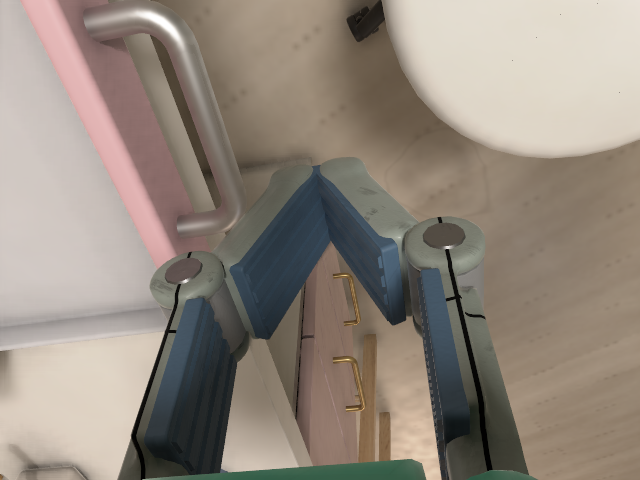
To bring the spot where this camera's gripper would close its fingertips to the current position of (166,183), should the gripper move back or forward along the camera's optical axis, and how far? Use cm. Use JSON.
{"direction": "forward", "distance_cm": 6.5}

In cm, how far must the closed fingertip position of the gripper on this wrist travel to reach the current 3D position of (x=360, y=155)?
94.9

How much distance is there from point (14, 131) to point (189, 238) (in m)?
0.080

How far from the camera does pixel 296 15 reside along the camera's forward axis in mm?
887

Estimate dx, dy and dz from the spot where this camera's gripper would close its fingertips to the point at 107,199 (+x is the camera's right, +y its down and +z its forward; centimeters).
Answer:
(-9.4, -1.1, 8.5)

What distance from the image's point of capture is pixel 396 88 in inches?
37.97

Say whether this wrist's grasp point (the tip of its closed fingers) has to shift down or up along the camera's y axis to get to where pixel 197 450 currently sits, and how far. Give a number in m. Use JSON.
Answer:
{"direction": "down", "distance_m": 0.040}

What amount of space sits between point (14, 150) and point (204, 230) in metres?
0.086

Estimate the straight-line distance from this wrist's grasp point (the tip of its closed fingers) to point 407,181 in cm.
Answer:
99.2

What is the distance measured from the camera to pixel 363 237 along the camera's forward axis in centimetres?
10.0

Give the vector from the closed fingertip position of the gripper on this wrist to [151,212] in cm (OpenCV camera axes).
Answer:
(-6.3, -0.4, 5.1)

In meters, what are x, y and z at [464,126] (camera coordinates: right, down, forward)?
(0.126, -0.099, 0.421)

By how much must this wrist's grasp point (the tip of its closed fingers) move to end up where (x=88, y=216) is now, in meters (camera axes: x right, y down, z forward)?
(-0.105, -0.004, 0.091)

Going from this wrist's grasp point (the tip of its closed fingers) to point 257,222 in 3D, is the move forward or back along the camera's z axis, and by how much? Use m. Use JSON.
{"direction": "back", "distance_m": 0.019}

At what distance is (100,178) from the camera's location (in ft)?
0.675

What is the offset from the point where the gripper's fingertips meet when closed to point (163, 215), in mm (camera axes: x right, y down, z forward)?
(-61, -3, 58)

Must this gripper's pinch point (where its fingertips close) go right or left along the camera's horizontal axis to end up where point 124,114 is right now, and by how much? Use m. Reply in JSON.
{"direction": "left", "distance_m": 0.068}

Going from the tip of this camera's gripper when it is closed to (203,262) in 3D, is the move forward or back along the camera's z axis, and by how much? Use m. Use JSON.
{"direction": "back", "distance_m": 0.028}

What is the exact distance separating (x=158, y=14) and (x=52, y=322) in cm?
18.3

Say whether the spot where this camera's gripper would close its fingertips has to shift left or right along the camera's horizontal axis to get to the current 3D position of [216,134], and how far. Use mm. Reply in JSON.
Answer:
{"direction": "left", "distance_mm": 38}
